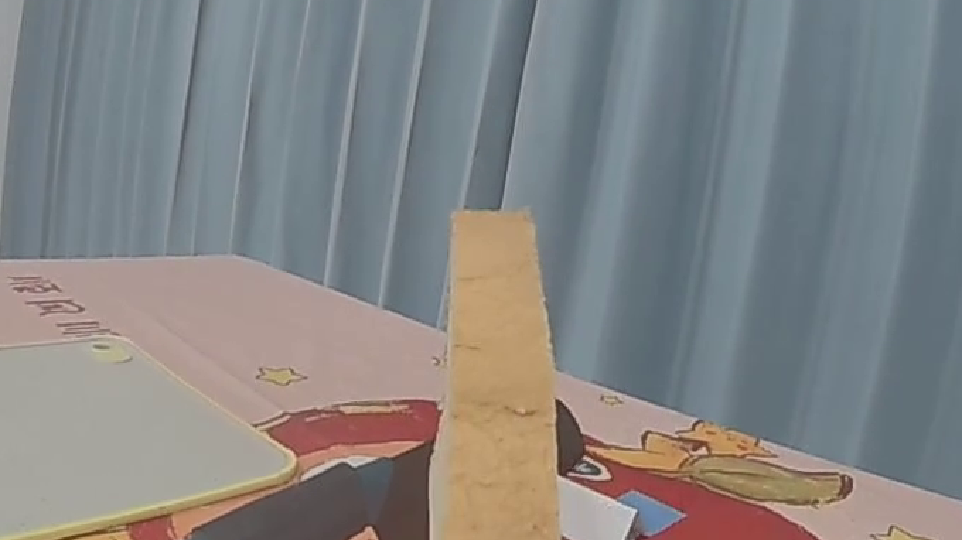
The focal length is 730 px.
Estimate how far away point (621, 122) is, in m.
1.139
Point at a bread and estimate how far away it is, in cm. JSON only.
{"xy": [500, 440], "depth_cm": 8.4}
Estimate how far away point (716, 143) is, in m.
1.080
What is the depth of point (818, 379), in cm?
94.1
